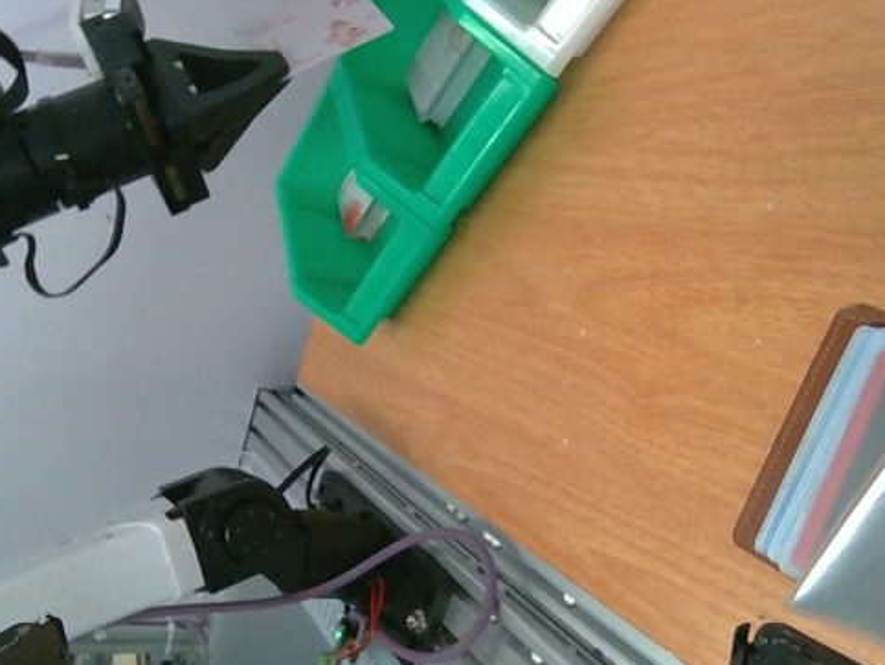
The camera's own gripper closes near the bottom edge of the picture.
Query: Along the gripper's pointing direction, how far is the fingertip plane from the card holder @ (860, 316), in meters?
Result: Around 0.19 m.
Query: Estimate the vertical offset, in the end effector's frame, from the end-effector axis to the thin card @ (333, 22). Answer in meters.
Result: Up: 0.09 m.
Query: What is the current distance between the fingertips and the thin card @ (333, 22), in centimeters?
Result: Around 44 cm.
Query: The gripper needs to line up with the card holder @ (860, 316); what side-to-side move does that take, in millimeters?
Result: Right: 173 mm.
